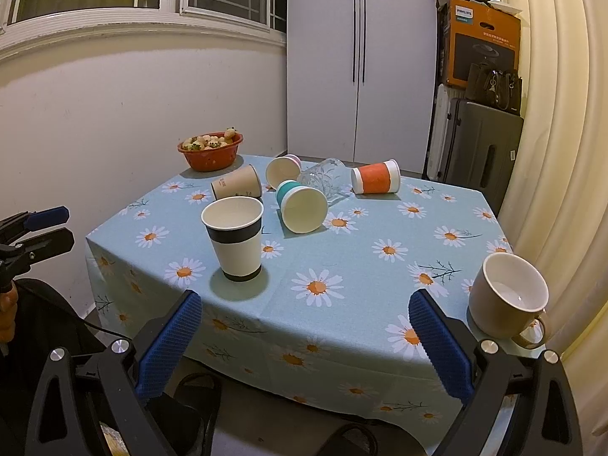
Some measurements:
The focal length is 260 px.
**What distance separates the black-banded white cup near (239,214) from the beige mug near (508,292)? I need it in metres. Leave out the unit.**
0.373

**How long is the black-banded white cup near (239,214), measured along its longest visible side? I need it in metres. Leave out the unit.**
0.106

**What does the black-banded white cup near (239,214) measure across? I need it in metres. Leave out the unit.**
0.060

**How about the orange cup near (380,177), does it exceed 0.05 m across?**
yes

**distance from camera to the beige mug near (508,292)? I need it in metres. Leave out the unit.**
0.257

